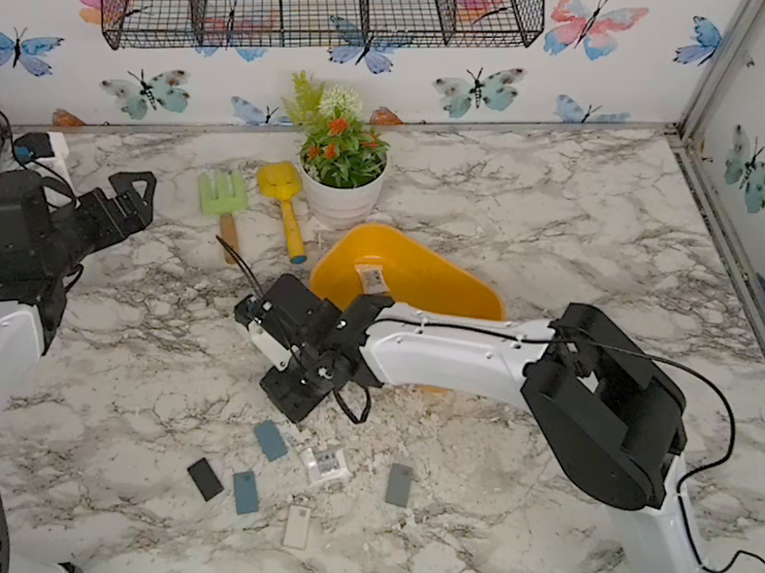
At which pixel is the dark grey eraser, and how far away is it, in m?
(204, 478), 0.868 m
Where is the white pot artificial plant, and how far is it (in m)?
(342, 159), 0.986 m
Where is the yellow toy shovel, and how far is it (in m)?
(281, 180), 1.136 m
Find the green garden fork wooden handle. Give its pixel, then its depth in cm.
(219, 199), 113.7 cm
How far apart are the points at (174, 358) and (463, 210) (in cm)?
49.0
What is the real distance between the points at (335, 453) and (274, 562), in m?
0.138
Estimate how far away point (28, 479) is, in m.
0.870
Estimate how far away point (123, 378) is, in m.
0.954
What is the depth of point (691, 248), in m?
1.086
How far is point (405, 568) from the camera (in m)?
0.808
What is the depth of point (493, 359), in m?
0.564
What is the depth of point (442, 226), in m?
1.109
